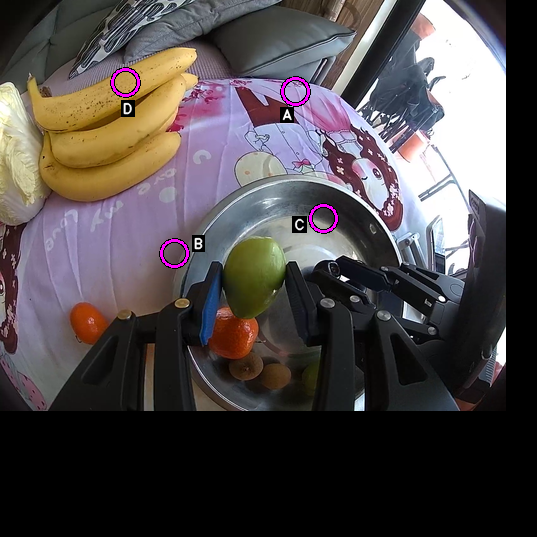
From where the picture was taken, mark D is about 110 mm away.
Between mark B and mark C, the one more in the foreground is mark B.
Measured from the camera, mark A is 317 mm away.
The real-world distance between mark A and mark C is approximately 277 mm.
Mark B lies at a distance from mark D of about 160 mm.
